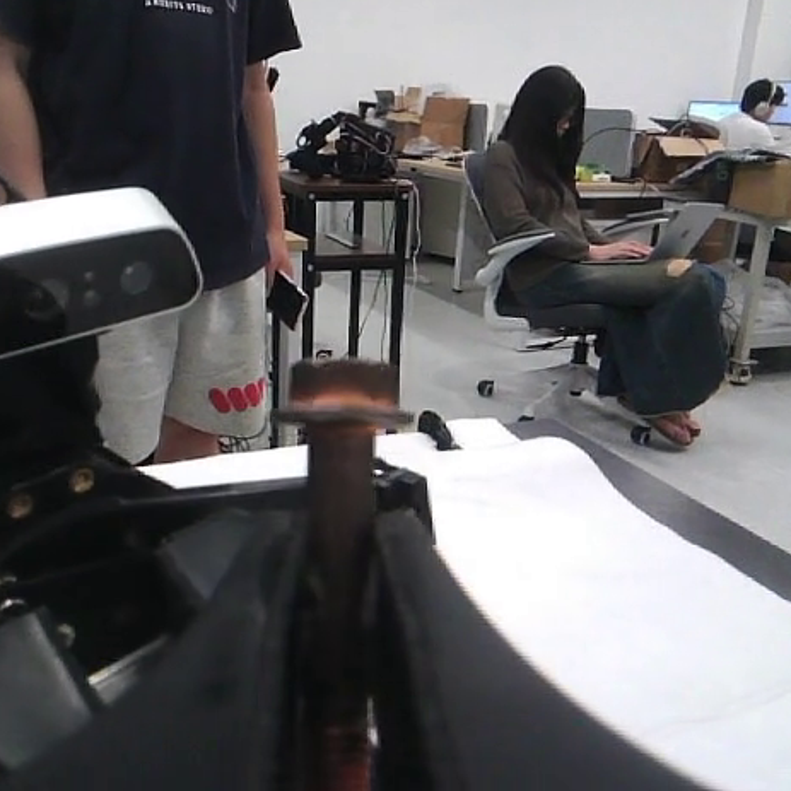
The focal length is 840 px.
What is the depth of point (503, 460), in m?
0.739
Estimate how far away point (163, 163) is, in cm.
116.8
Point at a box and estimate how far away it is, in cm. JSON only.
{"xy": [778, 188], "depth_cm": 326.6}
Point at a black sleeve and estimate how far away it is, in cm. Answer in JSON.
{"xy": [274, 31], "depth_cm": 133.0}
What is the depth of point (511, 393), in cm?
326.7
